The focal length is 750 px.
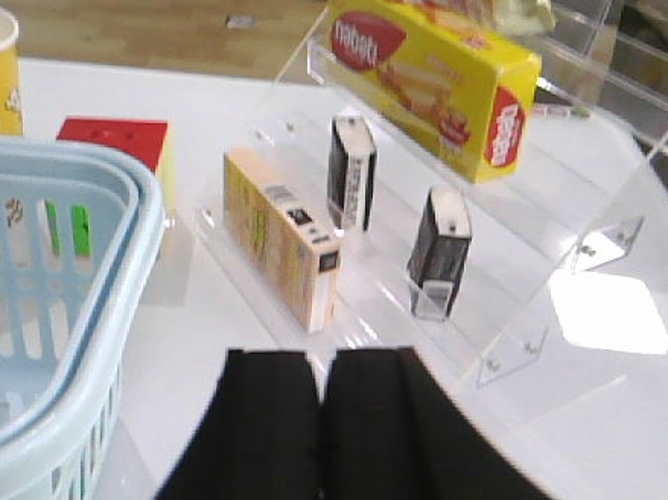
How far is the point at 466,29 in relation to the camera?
492mm

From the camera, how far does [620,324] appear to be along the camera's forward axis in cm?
63.6

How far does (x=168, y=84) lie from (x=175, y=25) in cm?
214.4

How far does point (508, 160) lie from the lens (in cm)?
50.5

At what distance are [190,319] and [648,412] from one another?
1.134 ft

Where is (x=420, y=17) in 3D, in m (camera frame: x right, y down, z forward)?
(0.059, -0.158, 0.504)

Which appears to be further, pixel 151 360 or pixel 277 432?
pixel 151 360

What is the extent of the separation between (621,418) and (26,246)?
1.391 feet

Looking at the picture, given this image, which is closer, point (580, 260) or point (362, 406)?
point (362, 406)

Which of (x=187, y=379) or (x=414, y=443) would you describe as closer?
(x=414, y=443)

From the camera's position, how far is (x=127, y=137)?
61.6 cm

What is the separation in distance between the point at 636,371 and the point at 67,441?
0.455m

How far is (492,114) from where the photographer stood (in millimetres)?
471

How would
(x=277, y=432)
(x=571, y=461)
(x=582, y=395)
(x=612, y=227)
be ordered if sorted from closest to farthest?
(x=277, y=432) < (x=612, y=227) < (x=571, y=461) < (x=582, y=395)

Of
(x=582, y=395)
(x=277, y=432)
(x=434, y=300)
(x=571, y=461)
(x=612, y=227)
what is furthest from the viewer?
(x=582, y=395)

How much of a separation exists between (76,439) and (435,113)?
1.067 feet

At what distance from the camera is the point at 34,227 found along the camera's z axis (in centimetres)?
44.0

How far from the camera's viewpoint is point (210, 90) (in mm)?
888

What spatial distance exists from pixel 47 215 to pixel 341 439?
1.311ft

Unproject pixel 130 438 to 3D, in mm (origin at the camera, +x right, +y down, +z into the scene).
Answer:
(-133, 123, 496)

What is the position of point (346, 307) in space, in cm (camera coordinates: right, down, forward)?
(1.0, 4.6, 61.0)

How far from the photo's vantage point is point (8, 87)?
573 mm

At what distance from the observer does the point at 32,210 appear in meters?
0.435
